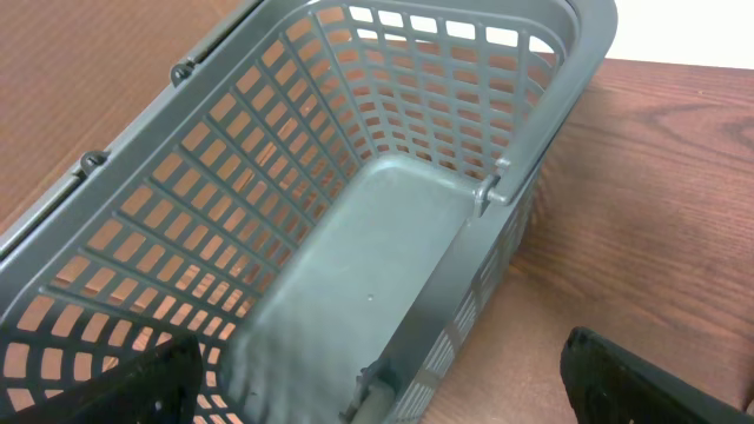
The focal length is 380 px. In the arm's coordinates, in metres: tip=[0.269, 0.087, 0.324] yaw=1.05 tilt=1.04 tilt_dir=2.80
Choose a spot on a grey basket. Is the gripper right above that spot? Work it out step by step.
Grey basket: at (289, 223)
Going straight down, the gripper lands at: (422, 383)
Error right in the image: about -0.191 m
Error up in the image: about 0.212 m
Image right, in the arm's axes = (cos(yaw), sin(yaw)) = (cos(1.05), sin(1.05)) = (0.498, 0.867)
Image up, in the arm's axes = (-sin(yaw), cos(yaw)) = (-0.867, 0.498)
Move = error right * image right + error up * image up = -0.191 * (0.498, 0.867) + 0.212 * (-0.867, 0.498) = (-0.279, -0.060) m
Target = tip + move = (0.269, 0.087) + (-0.279, -0.060) = (-0.010, 0.027) m
Distance to move = sqrt((-0.279)^2 + (-0.060)^2) = 0.285 m
Lined up (within 0.02 m)? 0.285 >= 0.02, so no
